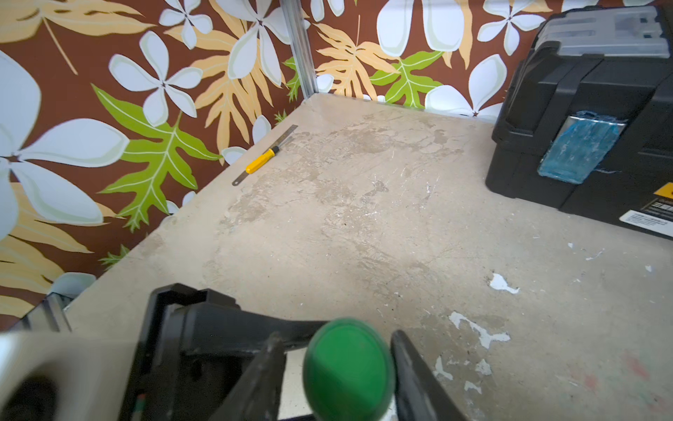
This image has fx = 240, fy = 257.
Lining my fingers up with the green lid takes a sideways move of 0.4 cm right.
The camera sees the green lid at a depth of 8.4 cm.
